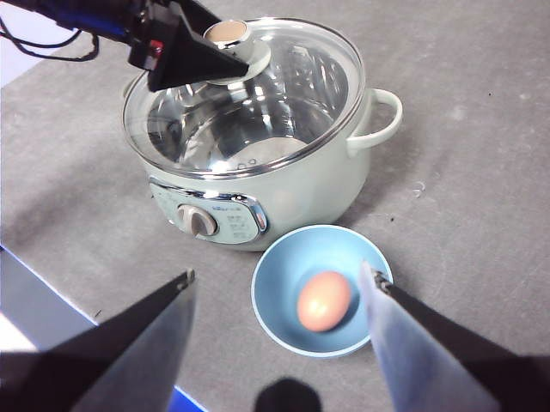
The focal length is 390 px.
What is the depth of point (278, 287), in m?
0.368
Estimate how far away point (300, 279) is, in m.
0.381
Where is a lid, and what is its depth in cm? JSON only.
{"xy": [234, 128], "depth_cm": 47.9}
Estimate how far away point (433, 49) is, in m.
0.592
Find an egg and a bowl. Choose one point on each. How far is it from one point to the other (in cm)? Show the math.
Egg: at (325, 296), depth: about 33.9 cm
Bowl: at (308, 251), depth: about 37.9 cm
Gap in the image plane: about 3.7 cm
Depth gap = 37.9 - 33.9 = 4.0 cm
Distance = sqrt(gap in the image plane^2 + depth gap^2) = sqrt(3.7^2 + 4.0^2) = 5.4 cm
